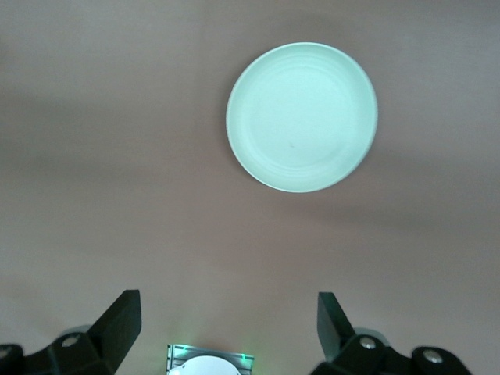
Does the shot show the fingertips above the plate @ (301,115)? no
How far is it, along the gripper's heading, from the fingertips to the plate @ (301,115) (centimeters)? 32.8
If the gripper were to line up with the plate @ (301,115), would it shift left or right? right
